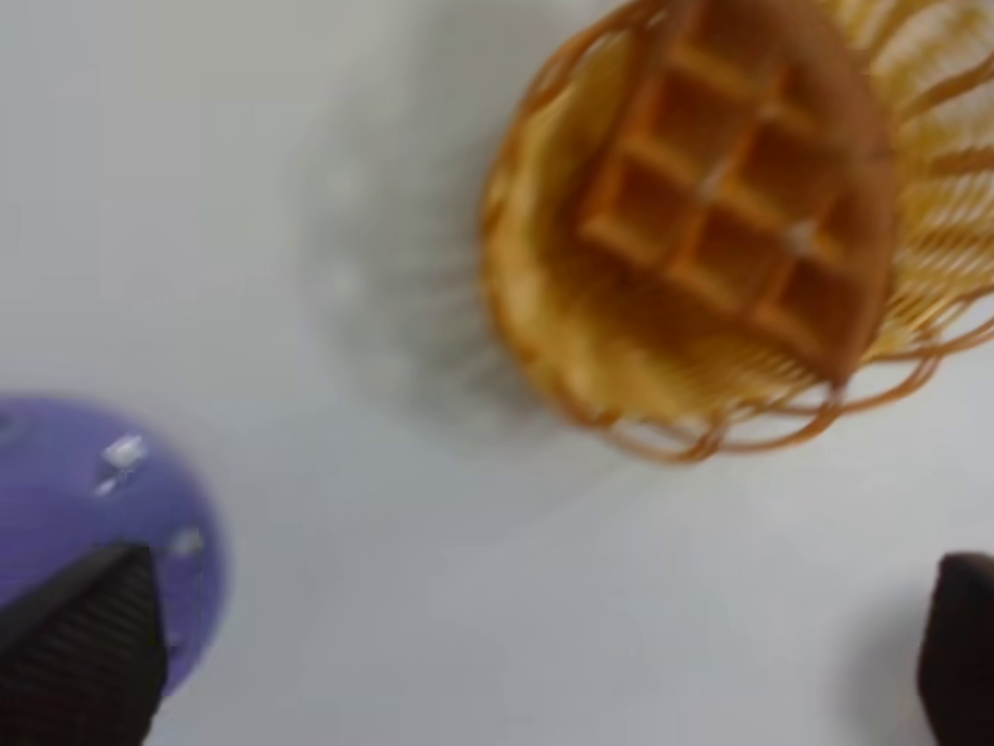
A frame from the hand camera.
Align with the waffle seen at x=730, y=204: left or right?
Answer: The waffle seen at x=730, y=204 lies to the gripper's right.
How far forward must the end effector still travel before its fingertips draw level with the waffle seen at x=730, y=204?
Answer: The remaining forward travel before the fingers are even with the waffle seen at x=730, y=204 is 0.097m.
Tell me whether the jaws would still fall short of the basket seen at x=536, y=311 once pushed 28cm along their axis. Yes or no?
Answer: No.
